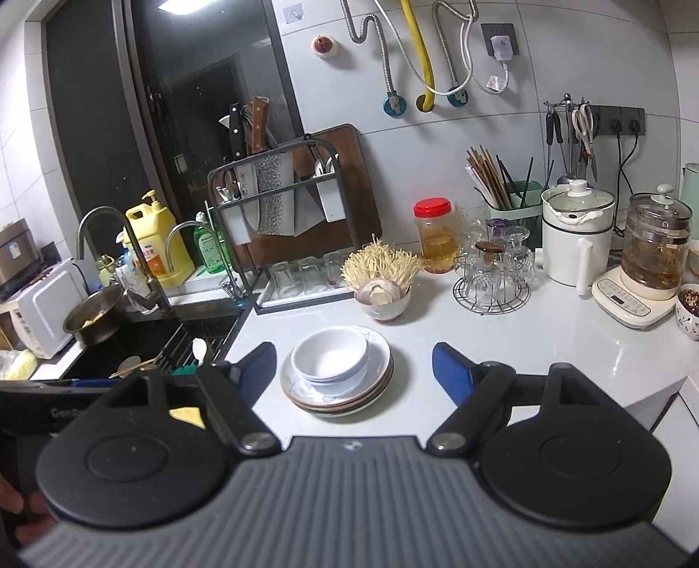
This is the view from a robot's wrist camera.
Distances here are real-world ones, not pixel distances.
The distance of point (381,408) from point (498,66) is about thirty-two inches.
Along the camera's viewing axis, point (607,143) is twenty-seven inches out.
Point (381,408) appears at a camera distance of eighteen inches.
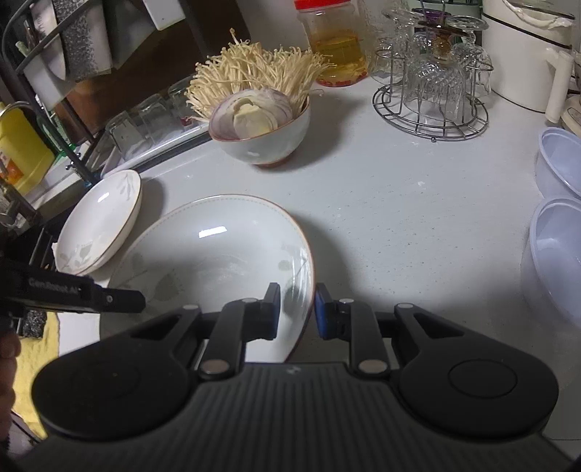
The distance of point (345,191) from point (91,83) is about eighteen inches.
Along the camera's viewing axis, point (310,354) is seven inches out.
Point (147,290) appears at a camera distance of eight inches.
